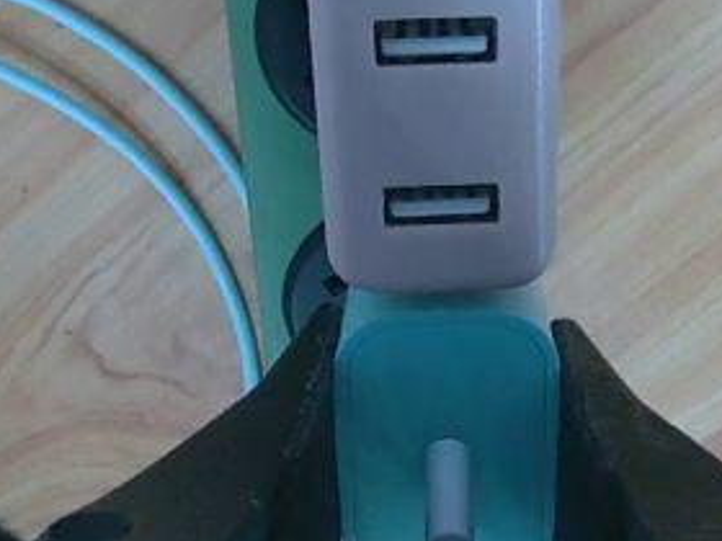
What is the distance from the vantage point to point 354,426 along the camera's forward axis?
0.118m

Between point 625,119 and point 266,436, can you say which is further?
point 625,119

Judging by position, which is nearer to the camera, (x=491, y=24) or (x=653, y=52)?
(x=491, y=24)

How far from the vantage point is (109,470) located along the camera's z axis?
0.724 ft

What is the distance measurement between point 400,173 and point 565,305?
0.095m

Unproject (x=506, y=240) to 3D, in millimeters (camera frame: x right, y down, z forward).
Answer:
(17, -3, 113)

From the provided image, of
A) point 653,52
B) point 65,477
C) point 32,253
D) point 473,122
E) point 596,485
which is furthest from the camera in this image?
point 65,477

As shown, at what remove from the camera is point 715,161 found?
181mm

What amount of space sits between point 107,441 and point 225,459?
13.4 cm

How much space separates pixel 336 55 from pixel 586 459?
1.90 inches

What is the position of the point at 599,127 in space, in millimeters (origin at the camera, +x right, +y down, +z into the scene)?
(44, -26, 180)

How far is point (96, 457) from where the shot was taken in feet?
0.720

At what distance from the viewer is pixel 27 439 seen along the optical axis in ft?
0.717

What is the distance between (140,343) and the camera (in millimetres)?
207

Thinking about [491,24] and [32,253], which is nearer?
[491,24]

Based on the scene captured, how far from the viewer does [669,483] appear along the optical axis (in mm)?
84

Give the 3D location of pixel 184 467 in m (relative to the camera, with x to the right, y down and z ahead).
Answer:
(-0.015, 0.017, 0.091)

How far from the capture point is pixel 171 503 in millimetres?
82

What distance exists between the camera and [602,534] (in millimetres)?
75

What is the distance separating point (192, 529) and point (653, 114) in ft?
0.430

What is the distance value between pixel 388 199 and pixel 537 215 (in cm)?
1.7

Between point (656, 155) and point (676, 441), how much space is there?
3.91 inches

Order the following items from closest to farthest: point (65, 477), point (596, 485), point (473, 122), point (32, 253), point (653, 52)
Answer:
point (596, 485), point (473, 122), point (653, 52), point (32, 253), point (65, 477)
